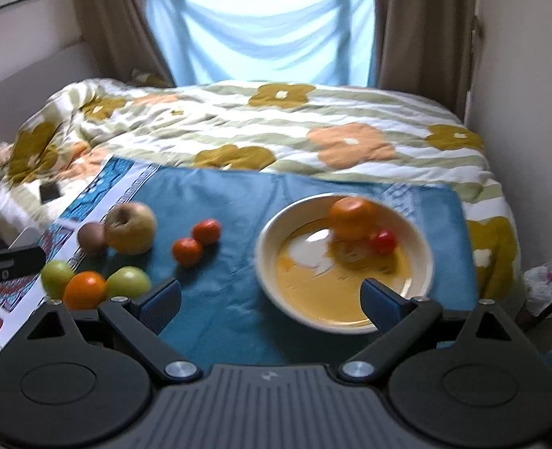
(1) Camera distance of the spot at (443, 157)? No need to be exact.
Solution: about 83 centimeters
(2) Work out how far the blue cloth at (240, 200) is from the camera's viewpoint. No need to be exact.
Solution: about 46 centimeters
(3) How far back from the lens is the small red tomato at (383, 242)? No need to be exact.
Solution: about 35 centimeters
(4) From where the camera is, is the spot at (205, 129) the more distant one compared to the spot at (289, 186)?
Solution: yes
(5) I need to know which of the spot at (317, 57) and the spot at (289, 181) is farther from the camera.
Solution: the spot at (317, 57)
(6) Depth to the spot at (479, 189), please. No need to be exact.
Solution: about 70 centimeters
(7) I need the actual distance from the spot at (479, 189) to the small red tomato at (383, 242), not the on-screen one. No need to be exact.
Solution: about 57 centimeters
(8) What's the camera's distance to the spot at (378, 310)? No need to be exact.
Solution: about 12 centimeters
